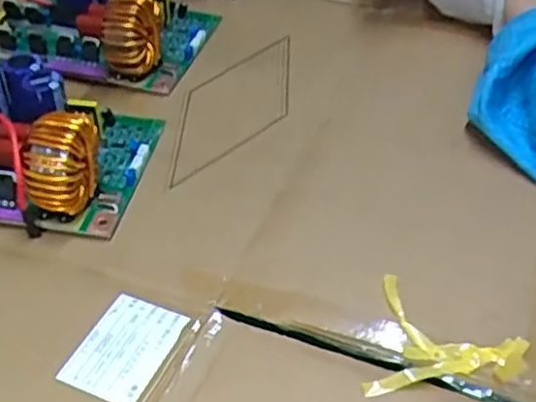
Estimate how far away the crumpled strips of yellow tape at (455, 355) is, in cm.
40.5
